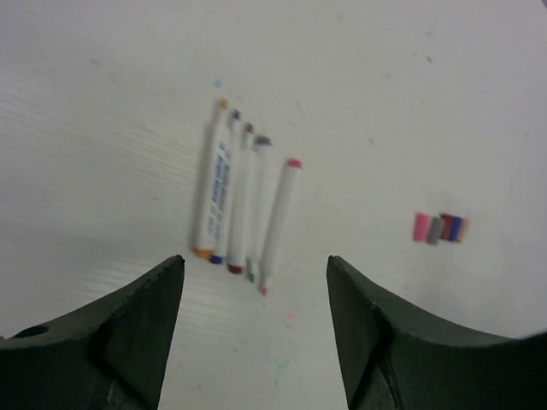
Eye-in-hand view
Distance of the pink cap at (295, 162) from the gripper fingertips in centimetres? Digits only.
14.5
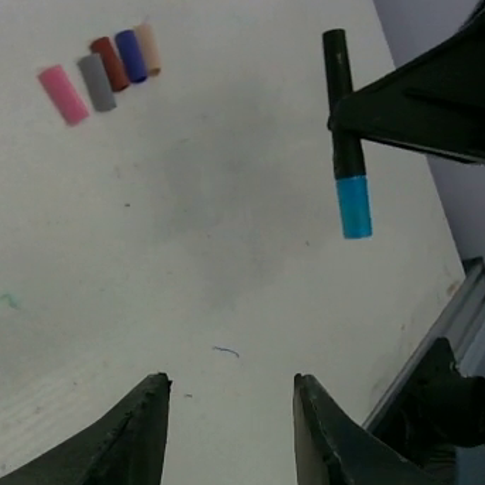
Distance of the blue cap at (349, 187) from the gripper fingertips in centimetres? Digits only.
16.3
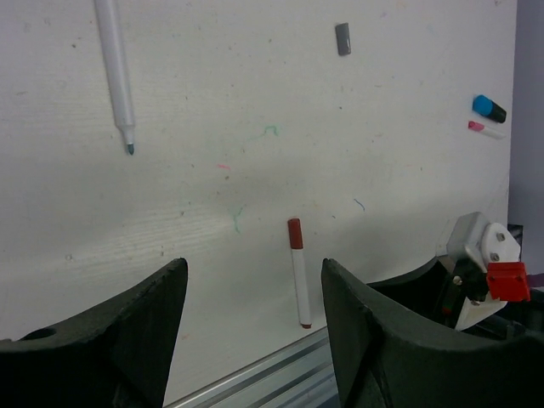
Distance of the white pen at (121, 112) from the gripper fingertips in centimetres? Digits only.
16.7
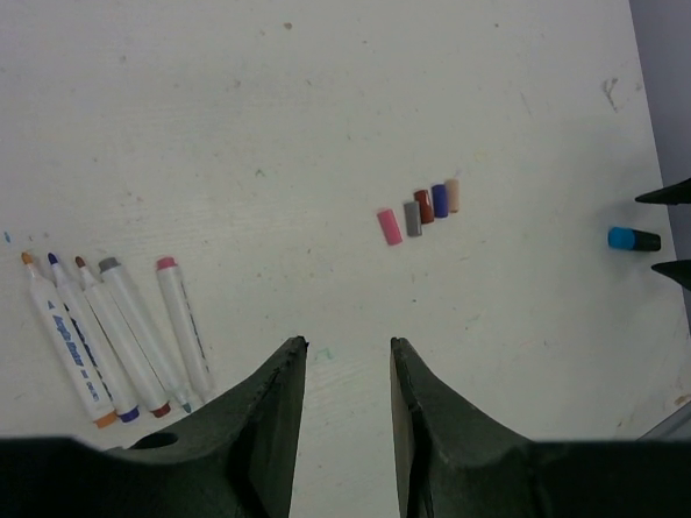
Distance of the grey cap at (109, 263) from the gripper fingertips in centimetres? Digits only.
20.9
